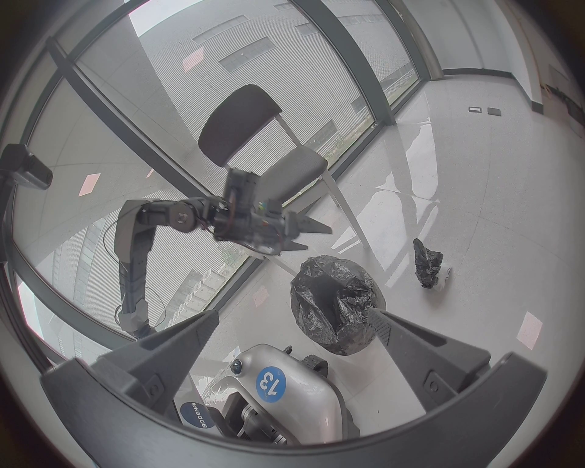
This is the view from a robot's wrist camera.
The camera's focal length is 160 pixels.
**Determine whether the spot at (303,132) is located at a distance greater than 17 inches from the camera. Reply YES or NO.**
YES

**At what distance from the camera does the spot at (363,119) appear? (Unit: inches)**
That's 42.8 inches.

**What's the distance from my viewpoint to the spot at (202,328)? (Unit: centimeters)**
6.4 centimeters from the camera.

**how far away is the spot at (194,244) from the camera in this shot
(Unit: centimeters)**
Close to 89.2 centimeters.

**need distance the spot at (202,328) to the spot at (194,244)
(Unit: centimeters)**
roughly 100.1 centimeters

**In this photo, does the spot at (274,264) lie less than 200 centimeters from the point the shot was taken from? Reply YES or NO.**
YES

